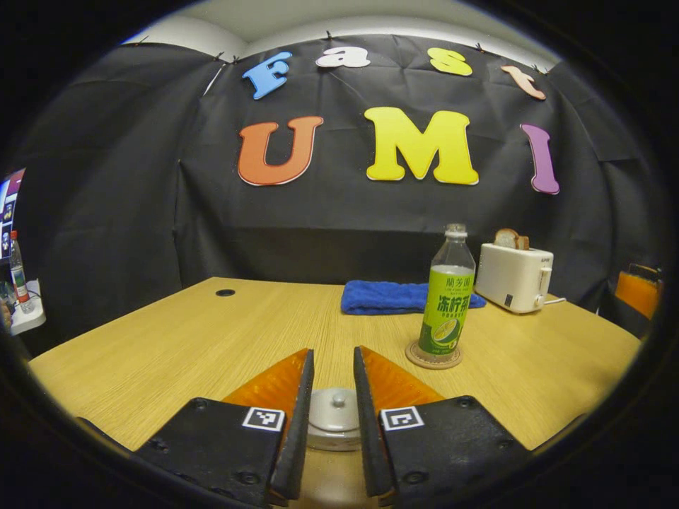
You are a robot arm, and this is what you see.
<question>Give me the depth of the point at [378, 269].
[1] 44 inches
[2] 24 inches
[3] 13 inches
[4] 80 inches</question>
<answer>2</answer>
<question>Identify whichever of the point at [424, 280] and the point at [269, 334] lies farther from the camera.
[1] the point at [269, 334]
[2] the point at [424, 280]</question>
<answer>2</answer>
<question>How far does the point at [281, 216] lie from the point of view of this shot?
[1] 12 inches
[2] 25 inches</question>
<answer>2</answer>
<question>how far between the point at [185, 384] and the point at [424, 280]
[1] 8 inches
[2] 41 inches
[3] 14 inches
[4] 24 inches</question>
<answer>4</answer>
